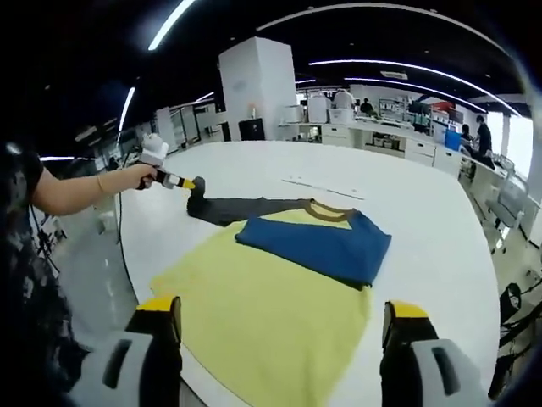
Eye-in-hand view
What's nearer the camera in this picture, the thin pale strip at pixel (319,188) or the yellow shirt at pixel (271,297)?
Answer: The yellow shirt is in front.
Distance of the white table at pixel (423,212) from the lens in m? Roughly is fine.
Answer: Close to 0.4 meters.
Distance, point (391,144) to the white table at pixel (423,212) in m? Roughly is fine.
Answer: The distance is about 4.6 meters.
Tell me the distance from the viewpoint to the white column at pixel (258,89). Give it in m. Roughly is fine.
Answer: 2.3 meters or so.
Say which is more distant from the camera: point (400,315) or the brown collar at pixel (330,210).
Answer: The brown collar at pixel (330,210) is more distant.
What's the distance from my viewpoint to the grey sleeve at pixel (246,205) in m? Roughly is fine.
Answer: The depth is 0.5 meters.
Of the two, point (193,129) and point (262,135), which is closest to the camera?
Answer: Point (262,135) is in front.
